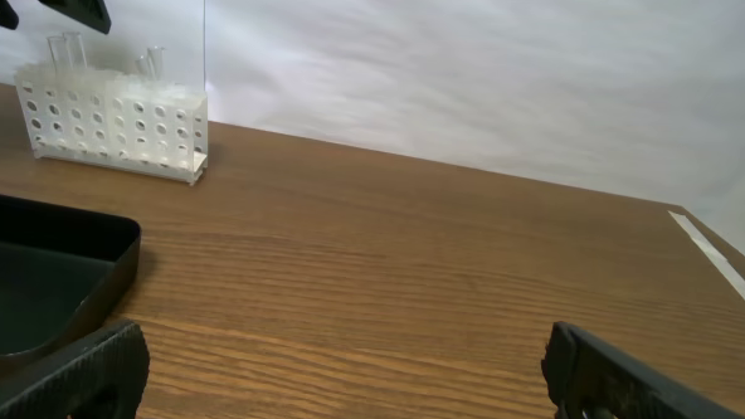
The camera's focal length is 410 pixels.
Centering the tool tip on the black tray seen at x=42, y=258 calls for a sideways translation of 24 centimeters to the left.
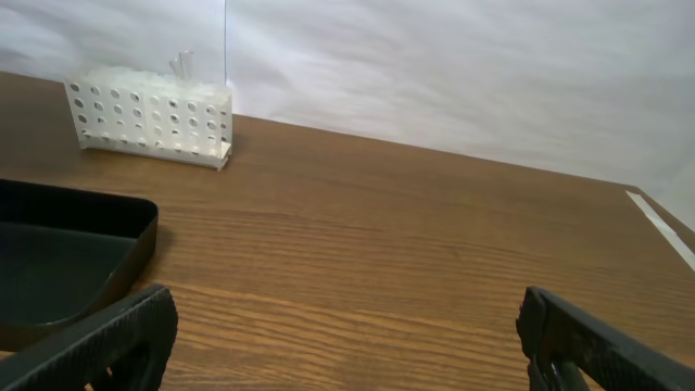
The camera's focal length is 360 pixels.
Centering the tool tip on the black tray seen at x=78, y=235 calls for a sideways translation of 25 centimeters to the left.
